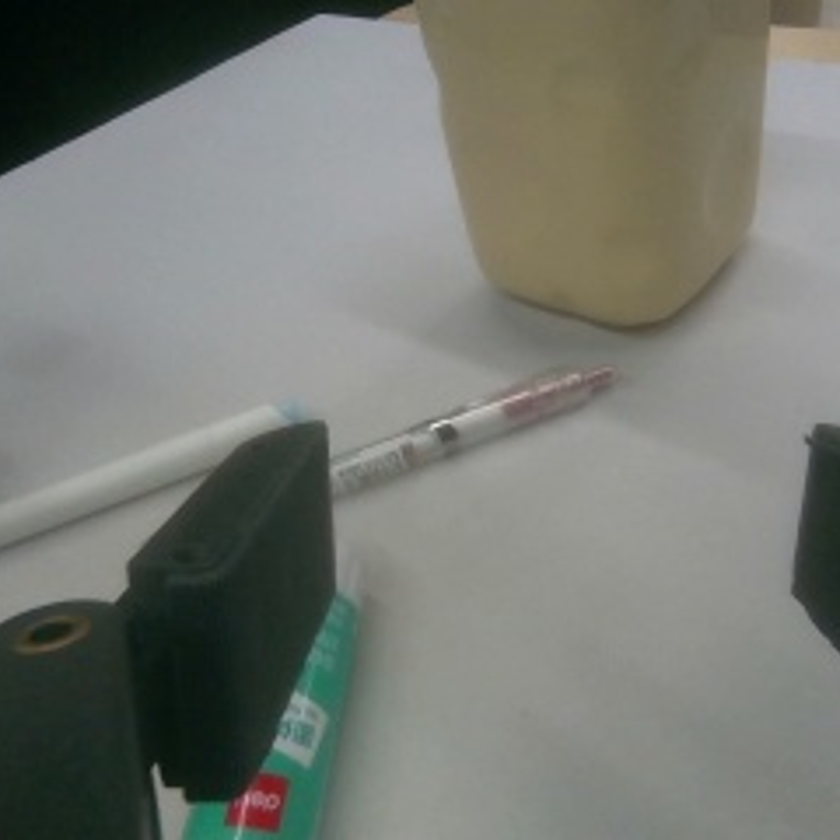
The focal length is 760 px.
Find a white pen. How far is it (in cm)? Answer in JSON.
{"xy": [561, 390], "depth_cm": 23.2}
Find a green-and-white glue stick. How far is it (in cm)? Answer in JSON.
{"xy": [278, 806], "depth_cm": 14.2}
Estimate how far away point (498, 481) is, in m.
0.22
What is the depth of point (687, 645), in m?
0.17
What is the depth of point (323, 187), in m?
0.37
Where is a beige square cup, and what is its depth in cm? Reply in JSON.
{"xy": [603, 92], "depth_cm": 19.2}
